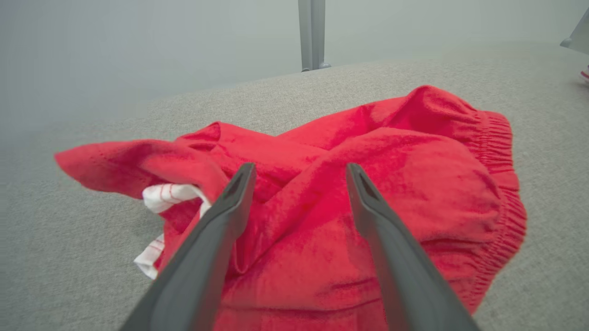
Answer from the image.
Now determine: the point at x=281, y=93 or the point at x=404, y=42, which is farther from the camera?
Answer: The point at x=404, y=42
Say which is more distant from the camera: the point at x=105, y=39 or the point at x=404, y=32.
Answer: The point at x=404, y=32
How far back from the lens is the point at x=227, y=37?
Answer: 54.1 centimeters
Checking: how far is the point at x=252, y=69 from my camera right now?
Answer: 60.8 centimeters
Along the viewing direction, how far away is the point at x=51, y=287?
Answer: 13.3 centimeters
